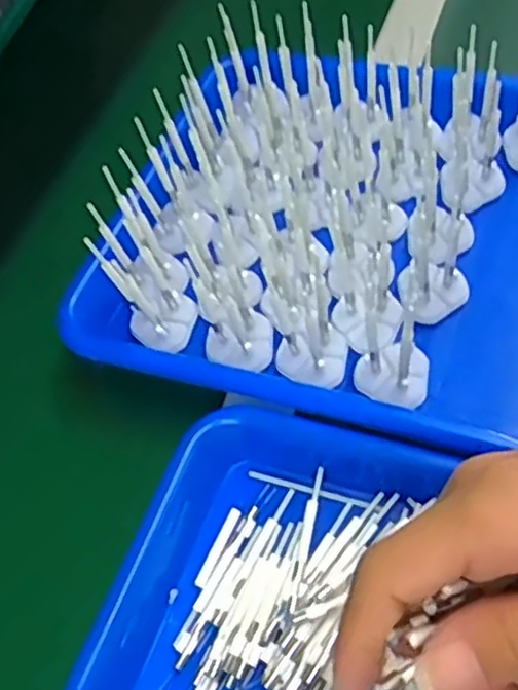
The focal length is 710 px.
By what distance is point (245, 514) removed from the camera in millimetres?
337

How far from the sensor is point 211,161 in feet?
1.443

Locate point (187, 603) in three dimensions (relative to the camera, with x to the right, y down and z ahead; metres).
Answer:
(-0.032, 0.118, 0.322)

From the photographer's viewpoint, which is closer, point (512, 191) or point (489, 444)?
point (489, 444)

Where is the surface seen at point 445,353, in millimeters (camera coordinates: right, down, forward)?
(98, 5, 361)

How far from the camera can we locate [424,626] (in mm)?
197

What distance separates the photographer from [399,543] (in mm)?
193

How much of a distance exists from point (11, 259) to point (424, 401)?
0.368m

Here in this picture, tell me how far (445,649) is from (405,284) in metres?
0.223

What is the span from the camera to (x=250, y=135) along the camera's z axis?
44.2cm

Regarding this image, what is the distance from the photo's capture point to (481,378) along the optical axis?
1.156ft

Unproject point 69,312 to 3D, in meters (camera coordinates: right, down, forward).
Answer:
(-0.101, -0.017, 0.391)

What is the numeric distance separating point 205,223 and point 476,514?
28.1 cm

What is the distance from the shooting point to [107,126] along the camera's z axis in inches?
22.94

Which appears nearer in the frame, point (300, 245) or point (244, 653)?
point (244, 653)

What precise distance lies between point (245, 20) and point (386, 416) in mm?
272

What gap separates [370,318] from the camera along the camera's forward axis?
1.216ft

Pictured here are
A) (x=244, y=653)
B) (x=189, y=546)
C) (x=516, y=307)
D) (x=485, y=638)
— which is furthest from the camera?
(x=516, y=307)

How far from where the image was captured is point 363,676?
0.189 metres

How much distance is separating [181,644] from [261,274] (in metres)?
0.196

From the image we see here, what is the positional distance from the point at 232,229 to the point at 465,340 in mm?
151

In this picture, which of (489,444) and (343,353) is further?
(343,353)

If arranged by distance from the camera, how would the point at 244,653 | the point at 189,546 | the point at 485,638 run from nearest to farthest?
the point at 485,638, the point at 244,653, the point at 189,546
